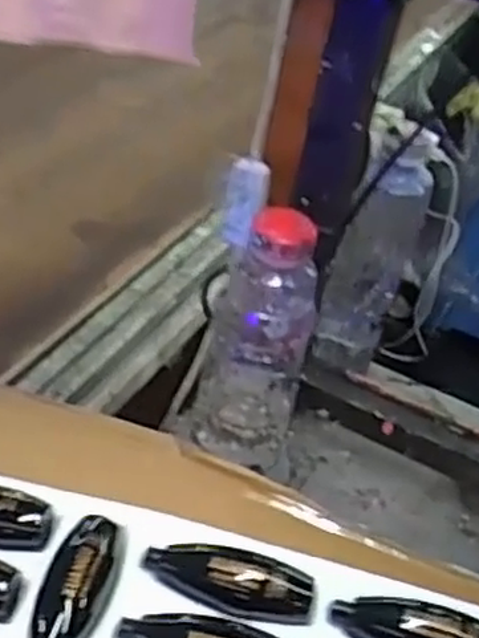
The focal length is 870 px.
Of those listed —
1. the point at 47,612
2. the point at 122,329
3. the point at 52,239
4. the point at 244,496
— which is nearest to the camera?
the point at 47,612

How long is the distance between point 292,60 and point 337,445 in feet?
0.97

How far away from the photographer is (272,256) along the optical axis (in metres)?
0.52

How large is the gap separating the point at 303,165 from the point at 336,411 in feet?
0.62

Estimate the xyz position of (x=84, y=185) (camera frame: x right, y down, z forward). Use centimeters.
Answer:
(-18.0, -15.5, 101.6)

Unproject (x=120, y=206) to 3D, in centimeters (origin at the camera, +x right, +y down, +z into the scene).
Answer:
(-13.5, -12.7, 98.7)

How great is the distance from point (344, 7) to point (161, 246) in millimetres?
463

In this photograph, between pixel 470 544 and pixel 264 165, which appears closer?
pixel 264 165

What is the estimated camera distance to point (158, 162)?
1.07 metres

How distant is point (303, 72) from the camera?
0.52m

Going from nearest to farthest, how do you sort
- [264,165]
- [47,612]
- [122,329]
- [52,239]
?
1. [47,612]
2. [264,165]
3. [122,329]
4. [52,239]

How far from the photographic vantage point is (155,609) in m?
0.49

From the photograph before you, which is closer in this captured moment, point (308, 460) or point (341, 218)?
point (341, 218)

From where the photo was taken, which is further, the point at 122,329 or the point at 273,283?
the point at 122,329

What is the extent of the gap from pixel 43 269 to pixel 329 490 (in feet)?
1.25

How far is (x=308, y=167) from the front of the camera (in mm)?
555

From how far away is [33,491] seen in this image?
21.89 inches

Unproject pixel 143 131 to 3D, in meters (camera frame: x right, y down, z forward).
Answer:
(-0.123, -0.240, 1.133)

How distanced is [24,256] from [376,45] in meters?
0.48

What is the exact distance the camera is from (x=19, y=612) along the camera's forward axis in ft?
1.57

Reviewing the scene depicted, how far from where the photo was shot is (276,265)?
53.6 cm

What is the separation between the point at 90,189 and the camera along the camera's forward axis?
1013 mm

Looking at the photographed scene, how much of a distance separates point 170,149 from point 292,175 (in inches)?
22.84
